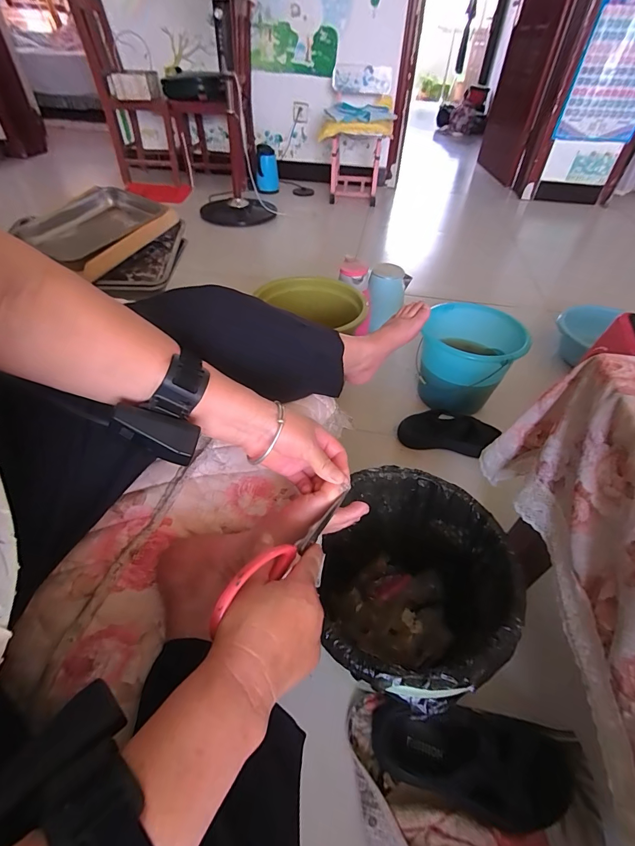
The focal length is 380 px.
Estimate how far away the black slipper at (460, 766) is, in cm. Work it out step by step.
Edges: (370, 738), (573, 789)
Actual size parallel to the image plane ≈ 29.0 cm
Apparent size = √((573 − 370)² + (789 − 738)²) = 209 px
Distance from the camera = focal length × actual size / apparent size = 380 × 29.0 / 209 = 52.7 cm
